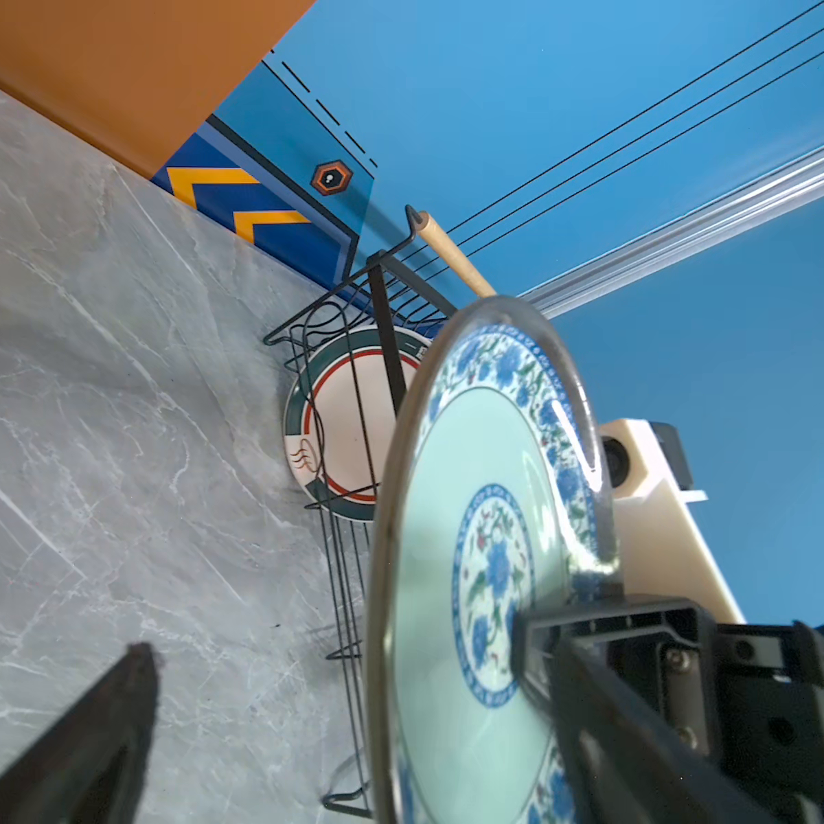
Question: Estimate the distance from the fingertips to the plate near (x=334, y=465). In cm, please. Answer in JSON.
Answer: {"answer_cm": 36.3}

